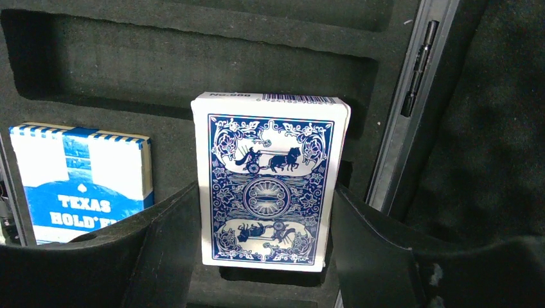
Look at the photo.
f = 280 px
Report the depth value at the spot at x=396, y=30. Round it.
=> 12 centimetres.
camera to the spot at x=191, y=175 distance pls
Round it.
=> 15 centimetres.
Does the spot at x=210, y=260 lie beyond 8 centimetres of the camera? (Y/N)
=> Y.
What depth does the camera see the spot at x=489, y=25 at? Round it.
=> 12 centimetres.
